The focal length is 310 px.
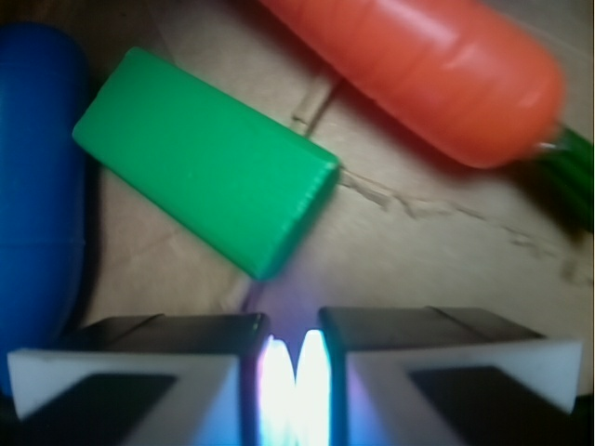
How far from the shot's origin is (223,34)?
0.085 m

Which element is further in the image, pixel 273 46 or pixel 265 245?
pixel 273 46

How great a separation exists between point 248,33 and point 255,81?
15mm

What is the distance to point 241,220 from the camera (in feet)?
0.203

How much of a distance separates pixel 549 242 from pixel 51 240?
0.125m

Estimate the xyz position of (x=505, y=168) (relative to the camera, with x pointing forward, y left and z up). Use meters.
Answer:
(0.077, -0.058, 0.015)

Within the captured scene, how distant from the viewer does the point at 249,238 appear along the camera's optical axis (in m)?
0.061

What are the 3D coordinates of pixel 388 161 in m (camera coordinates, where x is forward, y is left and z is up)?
(0.079, -0.027, 0.017)

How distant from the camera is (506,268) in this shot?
0.249 ft

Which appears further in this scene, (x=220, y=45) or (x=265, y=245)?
(x=220, y=45)

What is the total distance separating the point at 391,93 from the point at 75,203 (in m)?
0.081

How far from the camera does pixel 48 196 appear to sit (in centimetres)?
7.0

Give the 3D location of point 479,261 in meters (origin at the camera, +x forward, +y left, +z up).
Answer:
(0.077, -0.050, -0.009)

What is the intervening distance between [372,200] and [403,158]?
0.014 meters

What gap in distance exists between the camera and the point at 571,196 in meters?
0.063

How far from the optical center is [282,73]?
83 millimetres

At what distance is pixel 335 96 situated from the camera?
0.267 feet

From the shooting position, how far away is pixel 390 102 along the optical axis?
0.066 m

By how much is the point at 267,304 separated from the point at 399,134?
5.7 cm
